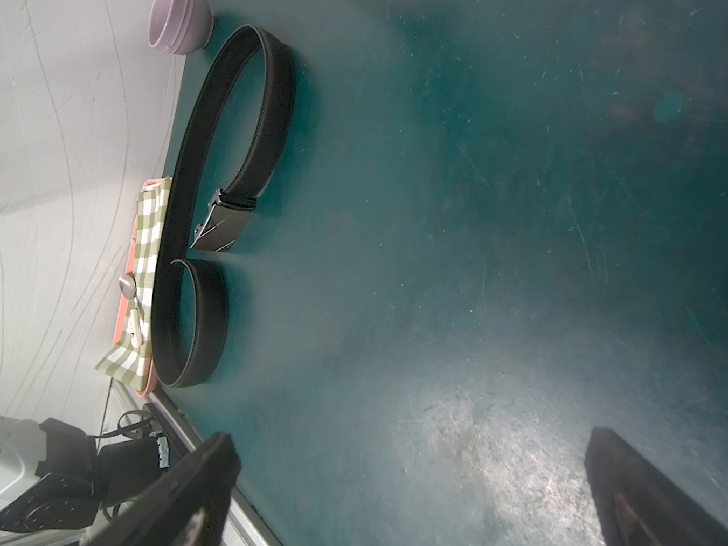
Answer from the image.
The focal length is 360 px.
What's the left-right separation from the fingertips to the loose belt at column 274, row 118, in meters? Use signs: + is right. -0.137
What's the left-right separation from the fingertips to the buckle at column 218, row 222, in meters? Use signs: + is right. -0.213
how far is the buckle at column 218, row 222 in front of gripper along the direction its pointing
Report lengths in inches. 12.6
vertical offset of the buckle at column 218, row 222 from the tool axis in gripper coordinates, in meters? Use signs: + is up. -0.072
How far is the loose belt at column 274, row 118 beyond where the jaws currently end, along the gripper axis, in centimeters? 33.4
